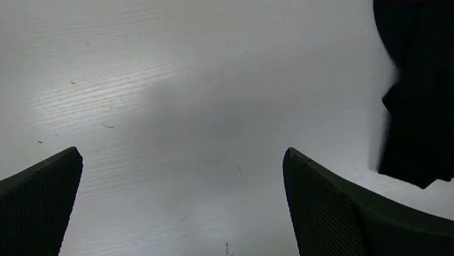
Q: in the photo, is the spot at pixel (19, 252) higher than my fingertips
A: no
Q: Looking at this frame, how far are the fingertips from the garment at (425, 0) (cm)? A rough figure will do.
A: 38 centimeters
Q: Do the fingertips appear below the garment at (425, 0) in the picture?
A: yes
